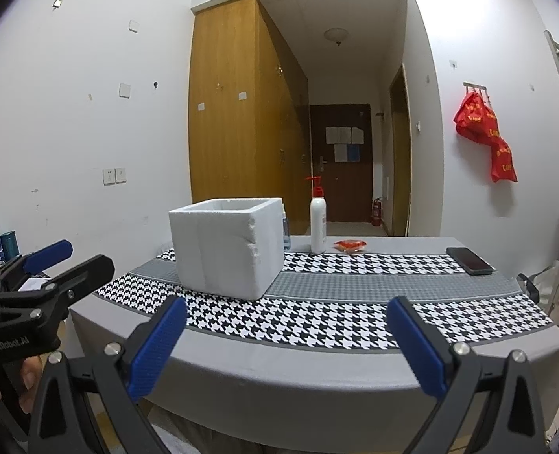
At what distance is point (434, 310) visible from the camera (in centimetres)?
32.2

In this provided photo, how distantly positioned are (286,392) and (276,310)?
0.163m

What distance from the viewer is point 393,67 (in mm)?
2124

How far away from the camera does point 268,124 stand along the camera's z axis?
6.118ft

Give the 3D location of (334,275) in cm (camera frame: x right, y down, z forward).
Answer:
(11.7, 10.3, 49.8)

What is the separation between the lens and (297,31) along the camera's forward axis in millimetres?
2030

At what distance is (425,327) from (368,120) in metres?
4.179

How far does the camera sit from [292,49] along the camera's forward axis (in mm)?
2512

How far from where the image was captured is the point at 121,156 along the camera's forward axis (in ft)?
3.752

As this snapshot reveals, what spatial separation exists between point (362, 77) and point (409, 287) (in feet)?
13.663

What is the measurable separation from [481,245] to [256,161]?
67.81 inches

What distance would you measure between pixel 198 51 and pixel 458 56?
2009mm

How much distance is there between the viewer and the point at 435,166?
4.486 ft

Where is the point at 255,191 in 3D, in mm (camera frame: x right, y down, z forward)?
(-170, -256, 1716)

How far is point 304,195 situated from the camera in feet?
11.369

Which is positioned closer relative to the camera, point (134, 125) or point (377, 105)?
point (134, 125)

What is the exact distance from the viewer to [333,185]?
4.001 metres

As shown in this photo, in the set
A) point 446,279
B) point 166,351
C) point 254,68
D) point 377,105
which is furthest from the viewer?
point 377,105

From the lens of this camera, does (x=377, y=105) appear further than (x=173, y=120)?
Yes

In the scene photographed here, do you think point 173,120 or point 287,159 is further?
point 287,159

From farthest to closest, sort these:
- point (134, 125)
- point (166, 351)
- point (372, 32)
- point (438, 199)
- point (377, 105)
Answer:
1. point (377, 105)
2. point (372, 32)
3. point (438, 199)
4. point (134, 125)
5. point (166, 351)

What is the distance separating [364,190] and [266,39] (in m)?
2.905

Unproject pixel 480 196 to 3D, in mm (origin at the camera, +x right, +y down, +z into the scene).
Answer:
(1322, -205, 1171)
